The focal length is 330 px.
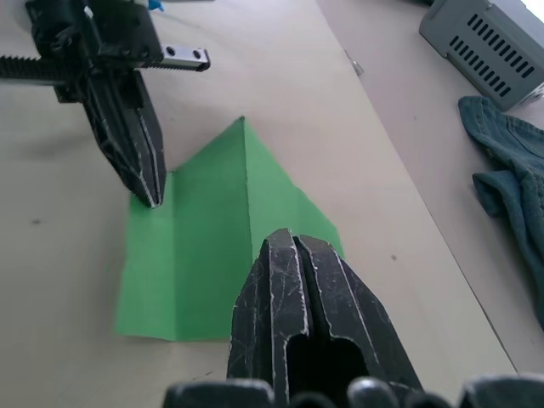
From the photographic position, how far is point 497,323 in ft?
0.840

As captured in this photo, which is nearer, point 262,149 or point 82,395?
point 82,395

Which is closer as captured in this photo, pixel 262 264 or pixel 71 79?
pixel 262 264

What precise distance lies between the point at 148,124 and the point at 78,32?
0.049 metres

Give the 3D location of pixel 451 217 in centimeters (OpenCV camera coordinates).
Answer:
(16.5, 1.5, 30.6)

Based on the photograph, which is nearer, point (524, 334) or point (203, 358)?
point (203, 358)

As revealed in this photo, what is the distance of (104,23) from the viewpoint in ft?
0.489

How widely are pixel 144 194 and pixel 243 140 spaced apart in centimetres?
7.8

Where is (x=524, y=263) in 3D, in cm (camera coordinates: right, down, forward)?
(23.5, 5.9, 30.9)

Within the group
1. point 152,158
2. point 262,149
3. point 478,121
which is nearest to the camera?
point 152,158

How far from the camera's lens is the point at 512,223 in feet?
1.025

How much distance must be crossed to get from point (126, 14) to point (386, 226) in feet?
0.723

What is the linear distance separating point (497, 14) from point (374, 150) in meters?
0.313

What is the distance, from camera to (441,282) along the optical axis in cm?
25.4

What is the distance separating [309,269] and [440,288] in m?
0.221

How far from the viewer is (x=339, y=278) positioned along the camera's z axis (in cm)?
7.0

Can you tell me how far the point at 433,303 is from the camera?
0.788ft

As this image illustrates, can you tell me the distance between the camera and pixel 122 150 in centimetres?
16.0

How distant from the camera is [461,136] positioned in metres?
0.399

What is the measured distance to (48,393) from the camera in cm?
13.1

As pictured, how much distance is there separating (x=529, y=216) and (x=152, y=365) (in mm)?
335

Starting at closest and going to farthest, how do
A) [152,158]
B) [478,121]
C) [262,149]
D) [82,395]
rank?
1. [82,395]
2. [152,158]
3. [262,149]
4. [478,121]

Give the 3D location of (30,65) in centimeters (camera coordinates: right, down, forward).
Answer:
(-10.9, -6.1, 14.8)
